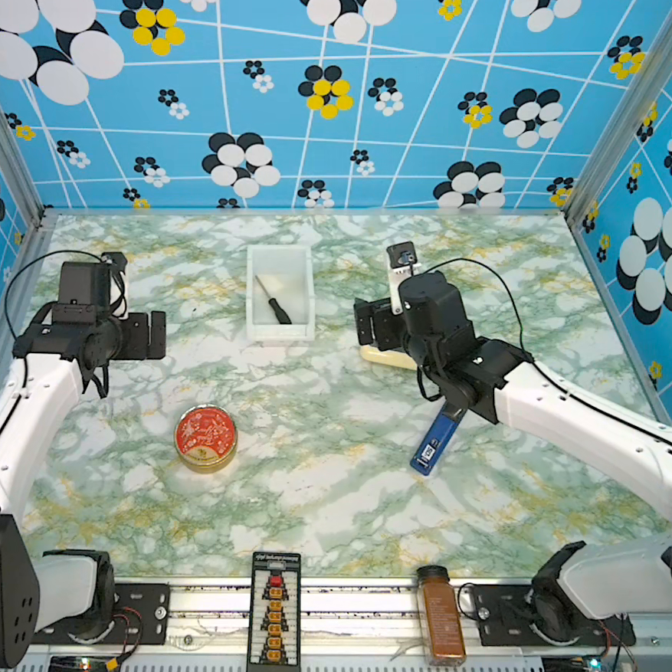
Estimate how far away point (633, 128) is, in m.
1.053
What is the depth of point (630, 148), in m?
1.079
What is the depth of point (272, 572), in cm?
77.6
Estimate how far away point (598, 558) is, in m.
0.599
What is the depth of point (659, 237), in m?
1.001
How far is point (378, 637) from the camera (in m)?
0.739
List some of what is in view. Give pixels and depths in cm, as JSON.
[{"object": "black power strip orange plugs", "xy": [274, 652], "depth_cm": 70.6}]
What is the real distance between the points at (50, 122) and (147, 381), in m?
0.535
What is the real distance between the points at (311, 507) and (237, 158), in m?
0.676
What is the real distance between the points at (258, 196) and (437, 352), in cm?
67.3
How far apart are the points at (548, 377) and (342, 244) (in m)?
0.636
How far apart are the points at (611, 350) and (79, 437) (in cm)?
93.4
